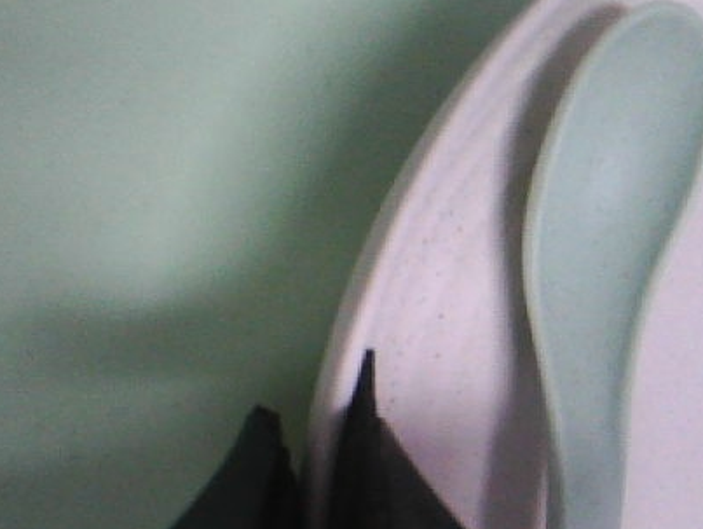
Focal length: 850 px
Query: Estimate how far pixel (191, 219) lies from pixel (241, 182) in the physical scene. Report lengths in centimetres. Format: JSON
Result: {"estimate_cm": 1.2}
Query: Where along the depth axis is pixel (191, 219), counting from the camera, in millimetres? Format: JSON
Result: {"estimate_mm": 144}
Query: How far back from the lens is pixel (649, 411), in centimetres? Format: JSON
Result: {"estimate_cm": 18.4}
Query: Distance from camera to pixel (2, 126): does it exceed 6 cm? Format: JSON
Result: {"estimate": true}
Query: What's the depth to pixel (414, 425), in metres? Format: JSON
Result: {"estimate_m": 0.152}
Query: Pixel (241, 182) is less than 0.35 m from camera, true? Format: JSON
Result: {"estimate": true}
